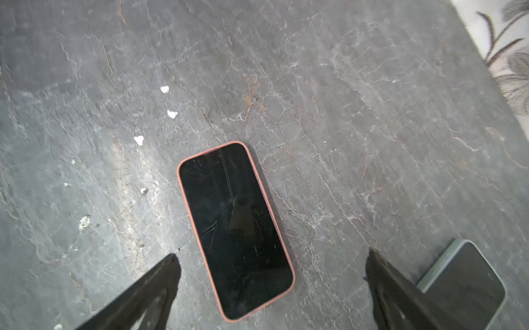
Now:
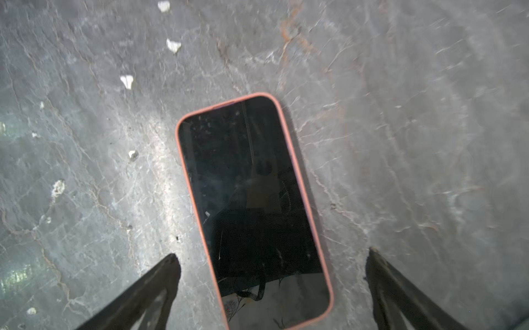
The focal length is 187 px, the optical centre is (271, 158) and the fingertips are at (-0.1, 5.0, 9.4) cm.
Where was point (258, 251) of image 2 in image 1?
[240, 248]
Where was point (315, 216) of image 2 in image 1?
[278, 220]
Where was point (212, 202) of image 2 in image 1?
[205, 218]
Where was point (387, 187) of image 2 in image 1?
[324, 195]
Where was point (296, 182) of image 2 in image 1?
[262, 198]
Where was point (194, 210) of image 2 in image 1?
[193, 226]
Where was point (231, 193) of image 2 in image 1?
[218, 209]
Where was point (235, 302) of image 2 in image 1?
[226, 290]
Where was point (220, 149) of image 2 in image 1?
[208, 180]
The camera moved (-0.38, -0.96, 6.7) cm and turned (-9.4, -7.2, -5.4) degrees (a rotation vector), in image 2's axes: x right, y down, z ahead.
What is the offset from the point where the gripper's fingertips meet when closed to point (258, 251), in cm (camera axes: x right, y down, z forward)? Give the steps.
Same point in image 1: (240, 248)
Lens distortion: small
With the camera's turn undone = (240, 248) rotated by (9.4, 7.2, 5.4) degrees = (259, 210)
Disparity in y = 210 − 251 = -41 px
Pixels from centre = 210 − 158 = 52 px
Depth = (focal length × move down − pixels from centre × move ahead) ÷ disparity = (187 × (-0.96) − 52 × 6.7) ÷ (-41) = (-179.52 − 348.4) ÷ (-41) = -527.92 ÷ (-41) = 12.9 cm
Right of the camera ≈ -0.9 cm
Down from the camera ≈ 6.0 cm
From the fingertips = (right, down, depth) − fingertips = (-0.9, 6.0, 12.9) − (-0.1, 5.0, 9.4) = (-0.8, 1.0, 3.5) cm
Would the fingertips close on that exact spot? no
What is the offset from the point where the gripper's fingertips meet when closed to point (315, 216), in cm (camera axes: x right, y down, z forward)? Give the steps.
Same point in image 1: (278, 220)
Lens distortion: small
With the camera's turn undone = (278, 220) rotated by (9.4, 7.2, 5.4) degrees = (297, 189)
Disparity in y = 189 − 216 = -27 px
Pixels from centre = 189 − 158 = 31 px
Depth = (focal length × move down − pixels from centre × move ahead) ÷ disparity = (187 × (-0.96) − 31 × 6.7) ÷ (-27) = (-179.52 − 207.7) ÷ (-27) = -387.22 ÷ (-27) = 14.3 cm
Right of the camera ≈ 3.4 cm
Down from the camera ≈ 4.2 cm
From the fingertips = (right, down, depth) − fingertips = (3.4, 4.2, 14.3) − (-0.1, 5.0, 9.4) = (3.5, -0.8, 4.9) cm
Would the fingertips close on that exact spot? no
